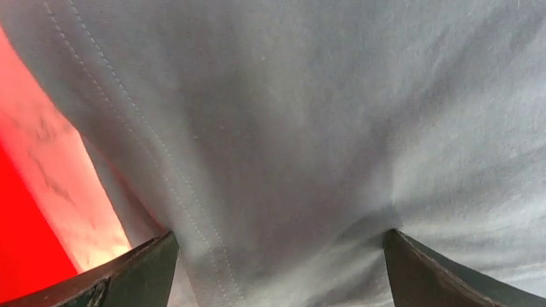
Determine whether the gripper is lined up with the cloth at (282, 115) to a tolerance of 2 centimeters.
nope

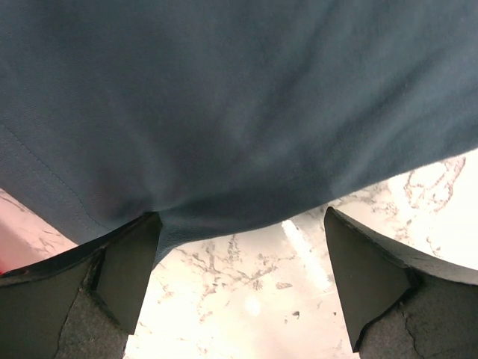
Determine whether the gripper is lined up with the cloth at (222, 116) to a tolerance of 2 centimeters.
nope

